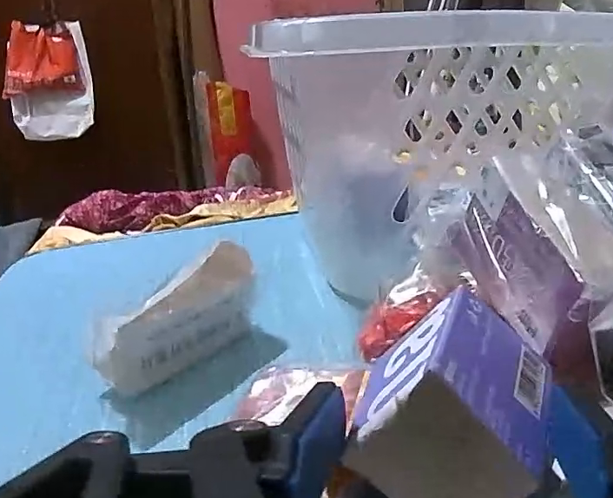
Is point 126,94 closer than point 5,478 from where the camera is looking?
No

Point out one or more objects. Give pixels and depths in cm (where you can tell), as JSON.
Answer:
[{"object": "purple box", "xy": [455, 398], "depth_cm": 12.4}, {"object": "white wrapped block", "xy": [177, 320], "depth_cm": 24.8}, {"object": "clear plastic basket", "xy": [516, 38]}, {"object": "blue table", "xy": [38, 355], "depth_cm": 28.8}]

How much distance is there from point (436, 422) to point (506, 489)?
0.021 m

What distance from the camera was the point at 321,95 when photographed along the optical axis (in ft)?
0.871

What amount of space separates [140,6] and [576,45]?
7.488 ft

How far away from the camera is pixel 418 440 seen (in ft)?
0.413

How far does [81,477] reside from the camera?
0.286 feet

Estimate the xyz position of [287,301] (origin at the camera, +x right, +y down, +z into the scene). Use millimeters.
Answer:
(-9, 25, 314)

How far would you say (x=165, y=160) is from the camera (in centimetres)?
242.9

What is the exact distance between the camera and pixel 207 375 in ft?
0.847

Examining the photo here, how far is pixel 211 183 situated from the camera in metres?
2.624

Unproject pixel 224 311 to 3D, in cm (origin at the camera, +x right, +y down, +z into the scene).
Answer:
(-3.4, 2.5, 26.7)

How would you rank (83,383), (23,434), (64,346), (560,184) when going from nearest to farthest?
(560,184) < (23,434) < (83,383) < (64,346)

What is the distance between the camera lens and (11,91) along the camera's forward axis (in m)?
2.210

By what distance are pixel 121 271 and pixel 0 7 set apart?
7.522 feet

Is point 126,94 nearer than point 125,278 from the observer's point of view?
No

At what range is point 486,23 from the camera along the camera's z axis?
9.42 inches

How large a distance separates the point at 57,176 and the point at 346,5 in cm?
142.0
